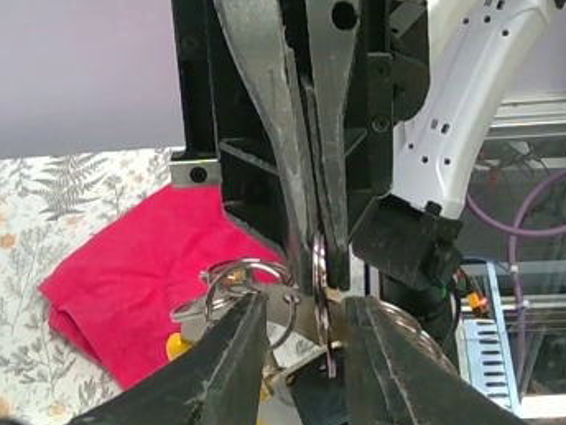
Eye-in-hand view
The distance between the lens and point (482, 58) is 49.6 centimeters.
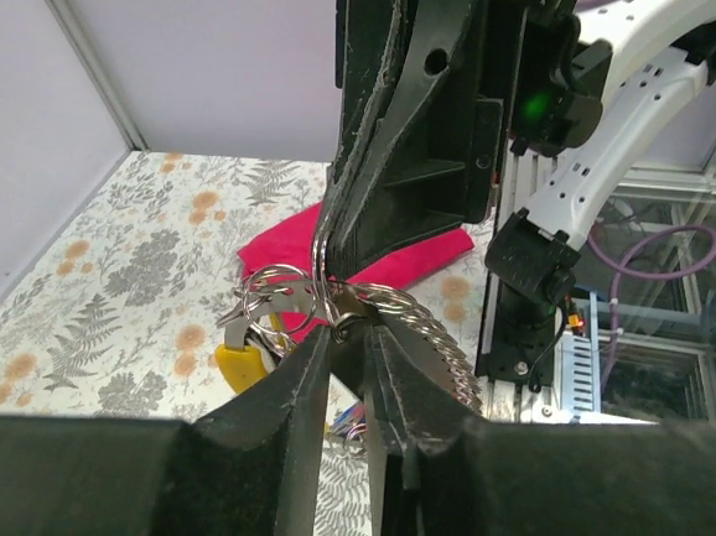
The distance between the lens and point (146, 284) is 70.8 centimeters.
